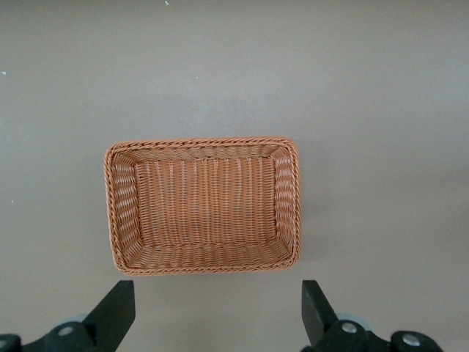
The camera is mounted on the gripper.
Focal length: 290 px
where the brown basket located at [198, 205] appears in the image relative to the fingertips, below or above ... above
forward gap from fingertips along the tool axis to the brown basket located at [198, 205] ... 40.0 centimetres
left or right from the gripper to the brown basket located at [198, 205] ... left
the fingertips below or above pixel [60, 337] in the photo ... above
